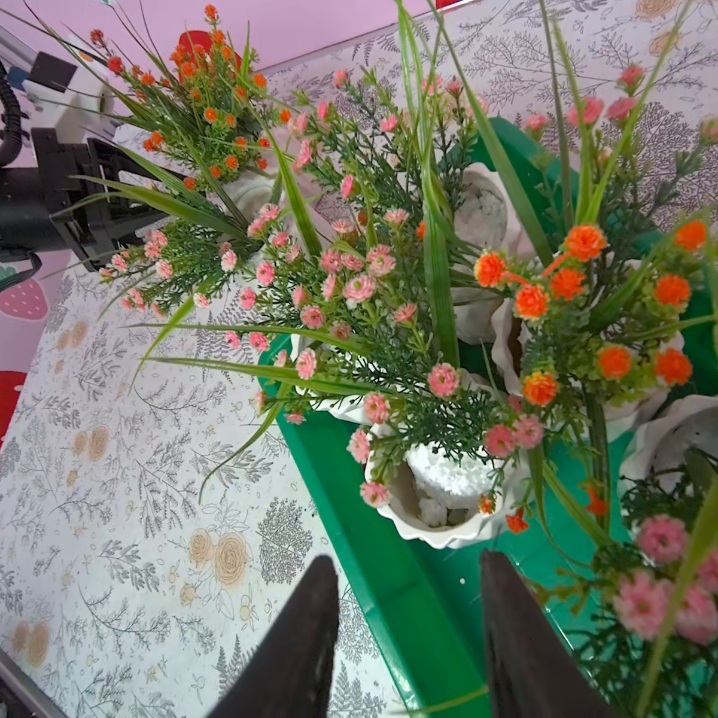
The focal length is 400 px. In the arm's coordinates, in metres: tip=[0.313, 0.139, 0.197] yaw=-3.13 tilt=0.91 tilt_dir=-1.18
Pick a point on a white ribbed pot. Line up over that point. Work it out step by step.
White ribbed pot: pixel (470, 527)
Spot straight below the gripper: (533, 541)
Offset right in the image ≈ -0.016 m
Offset up in the image ≈ 0.009 m
Image right, in the arm's axes = (cos(yaw), sin(yaw)) = (cos(-3.13), sin(-3.13)) = (-1.000, -0.012)
Image up, in the arm's axes = (-sin(yaw), cos(yaw)) = (0.012, -1.000)
Move = offset right × image right + offset up × image up = -0.016 × (-1.000, -0.012) + 0.009 × (0.012, -1.000) = (0.016, -0.009) m
Target = tip + move = (0.313, 0.139) + (0.016, -0.009) = (0.329, 0.130) m
Length of the move = √(0.016² + (-0.009)²) = 0.018 m
Already lined up (within 0.02 m)? 0.018 < 0.02, so yes
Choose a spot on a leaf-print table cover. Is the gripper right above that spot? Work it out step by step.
Leaf-print table cover: pixel (127, 587)
Spot straight below the gripper: (533, 541)
Offset right in the image ≈ -0.402 m
Offset up in the image ≈ -0.052 m
Image right, in the arm's axes = (cos(yaw), sin(yaw)) = (cos(-3.13), sin(-3.13)) = (-1.000, -0.012)
Image up, in the arm's axes = (-sin(yaw), cos(yaw)) = (0.012, -1.000)
Move = offset right × image right + offset up × image up = -0.402 × (-1.000, -0.012) + (-0.052) × (0.012, -1.000) = (0.401, 0.057) m
Target = tip + move = (0.313, 0.139) + (0.401, 0.057) = (0.714, 0.196) m
Length of the move = √(0.401² + 0.057²) = 0.405 m
Lined up (within 0.02 m)? 0.405 ≥ 0.02, so no
